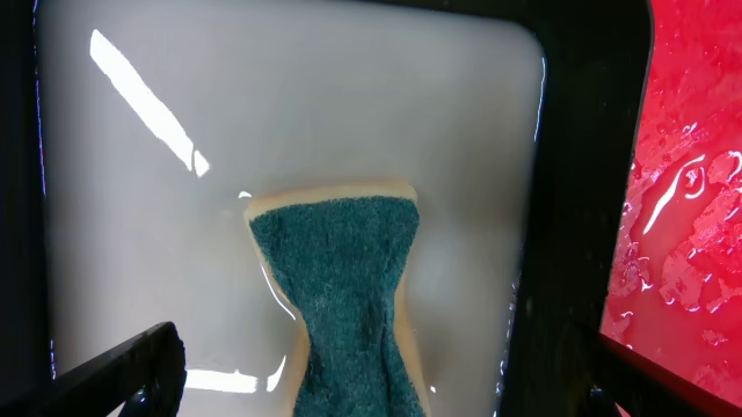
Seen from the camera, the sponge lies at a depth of 12.3 cm.
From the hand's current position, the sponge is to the left.
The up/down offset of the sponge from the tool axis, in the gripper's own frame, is 1.1 cm up.
